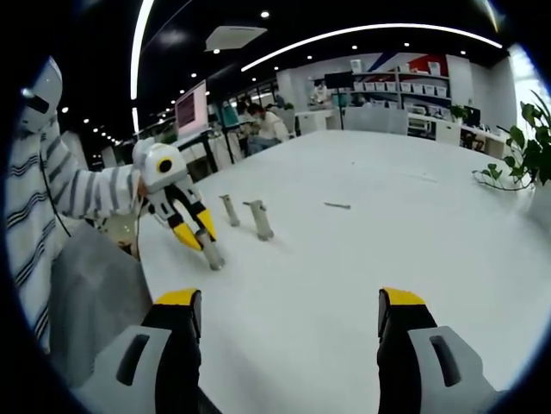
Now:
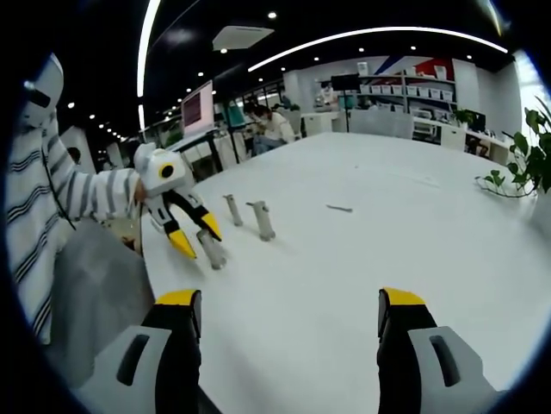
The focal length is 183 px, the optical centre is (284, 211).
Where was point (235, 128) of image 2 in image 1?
[229, 128]
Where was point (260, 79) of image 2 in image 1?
[253, 79]
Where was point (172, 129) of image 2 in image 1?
[166, 131]
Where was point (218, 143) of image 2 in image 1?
[212, 144]
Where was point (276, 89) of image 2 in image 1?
[270, 88]
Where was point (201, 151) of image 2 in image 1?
[195, 152]
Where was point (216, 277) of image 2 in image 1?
[215, 277]
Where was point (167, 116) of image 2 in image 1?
[161, 119]
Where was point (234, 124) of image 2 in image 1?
[228, 124]
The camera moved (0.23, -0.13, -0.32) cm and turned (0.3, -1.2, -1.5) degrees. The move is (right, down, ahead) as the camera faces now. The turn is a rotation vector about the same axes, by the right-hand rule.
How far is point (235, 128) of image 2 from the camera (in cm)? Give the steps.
In image 1: (229, 128)
Lens distortion: too large to triangulate
Depth by eye ≈ 182.9 cm
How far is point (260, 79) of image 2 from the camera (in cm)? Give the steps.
In image 1: (253, 79)
Lens distortion: too large to triangulate
Depth by eye ≈ 484.9 cm
